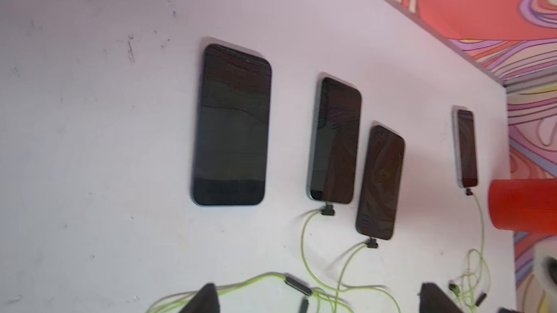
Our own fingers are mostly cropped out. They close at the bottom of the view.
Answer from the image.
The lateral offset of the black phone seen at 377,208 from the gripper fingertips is 8.3 centimeters to the right.
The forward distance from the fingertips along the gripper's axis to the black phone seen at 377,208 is 24.1 centimeters.
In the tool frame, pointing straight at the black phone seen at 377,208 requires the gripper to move down.
